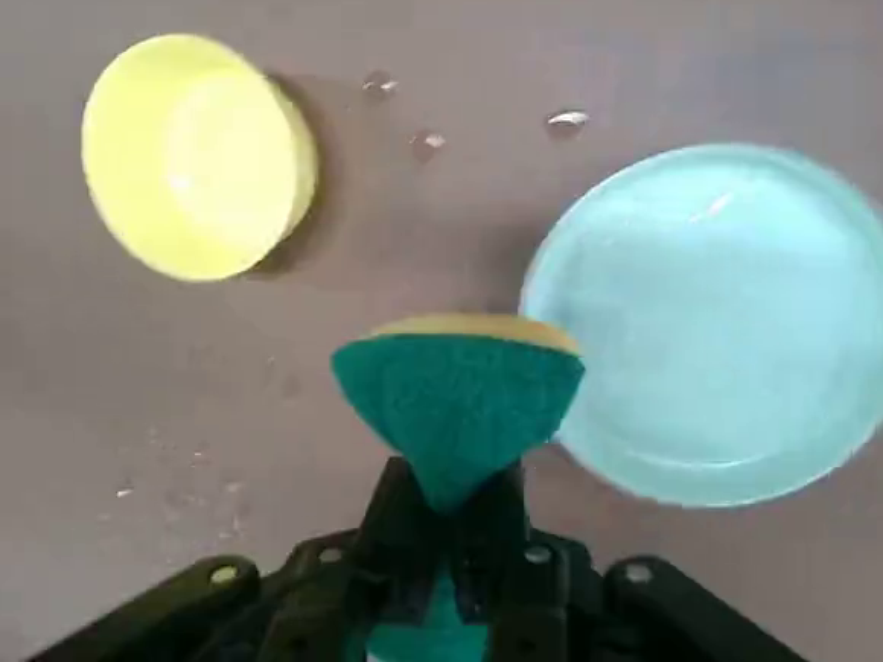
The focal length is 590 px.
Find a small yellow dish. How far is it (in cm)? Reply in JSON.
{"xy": [201, 168], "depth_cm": 33.2}
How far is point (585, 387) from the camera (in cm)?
32.0
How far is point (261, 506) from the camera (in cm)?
38.7
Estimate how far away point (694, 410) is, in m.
0.312
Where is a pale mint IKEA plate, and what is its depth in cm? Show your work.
Location: (733, 288)
Endpoints: (677, 151), (776, 494)
Size in the image = sqrt((776 - 677)**2 + (494 - 151)**2) = 357 px
True size ~ 18.2 cm
Distance from the camera = focal length * true size / size in the image = 590 * 18.2 / 357 = 30.1 cm
